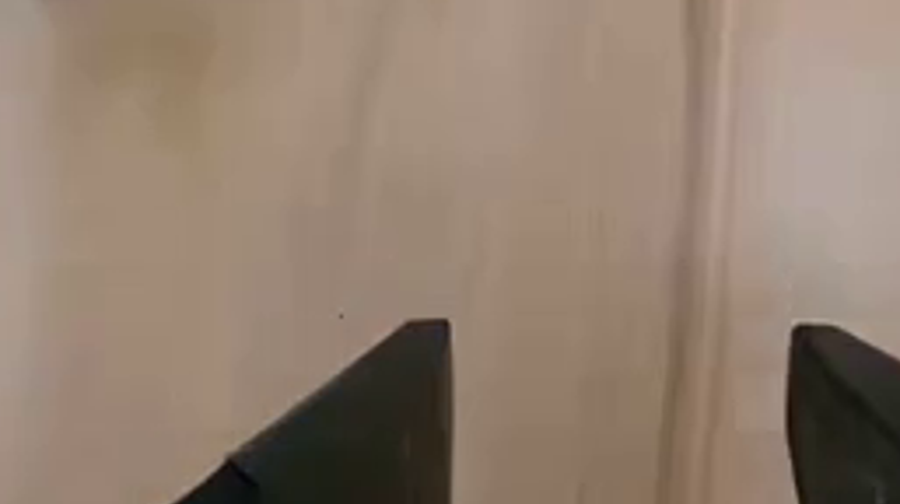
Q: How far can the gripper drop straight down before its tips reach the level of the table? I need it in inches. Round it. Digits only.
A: 3
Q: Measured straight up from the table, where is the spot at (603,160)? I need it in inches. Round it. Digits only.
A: 0
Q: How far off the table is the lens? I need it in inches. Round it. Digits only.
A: 8
